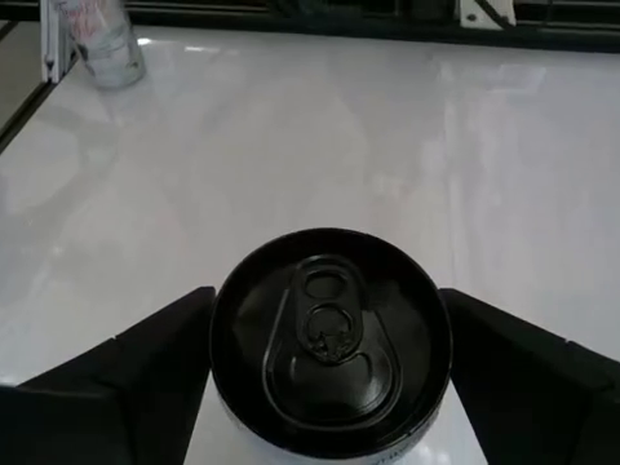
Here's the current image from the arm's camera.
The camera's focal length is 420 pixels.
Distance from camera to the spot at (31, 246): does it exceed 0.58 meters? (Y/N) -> N
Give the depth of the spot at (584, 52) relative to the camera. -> 40.6 centimeters
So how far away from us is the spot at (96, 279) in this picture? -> 27.1 centimeters
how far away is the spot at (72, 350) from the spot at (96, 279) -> 4.9 centimeters
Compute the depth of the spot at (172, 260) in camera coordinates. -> 28.0 centimeters
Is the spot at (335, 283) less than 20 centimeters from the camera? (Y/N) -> Y
